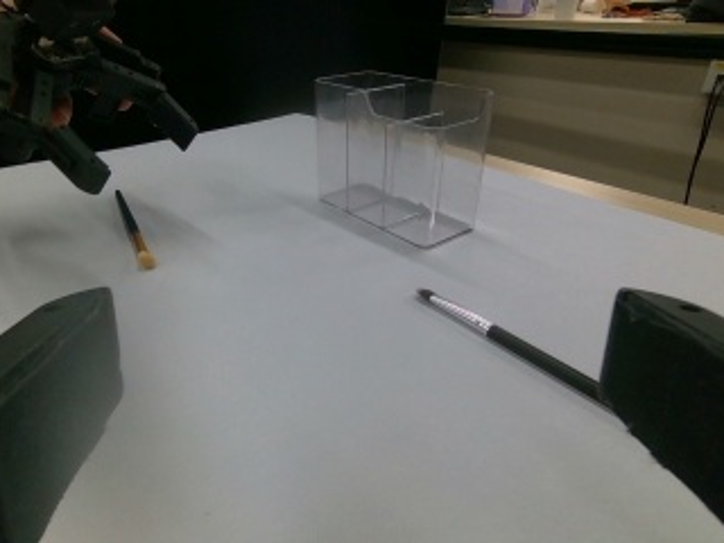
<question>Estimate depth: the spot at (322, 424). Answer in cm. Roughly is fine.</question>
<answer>21 cm</answer>
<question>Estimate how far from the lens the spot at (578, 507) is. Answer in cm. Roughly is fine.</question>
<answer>18 cm</answer>
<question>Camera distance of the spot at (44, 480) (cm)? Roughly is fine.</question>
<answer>6 cm</answer>
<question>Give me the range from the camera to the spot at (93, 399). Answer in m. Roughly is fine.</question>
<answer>0.07 m</answer>
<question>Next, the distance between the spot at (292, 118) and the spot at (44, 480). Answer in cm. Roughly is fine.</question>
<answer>68 cm</answer>
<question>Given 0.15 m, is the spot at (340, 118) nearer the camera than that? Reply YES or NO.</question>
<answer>NO</answer>
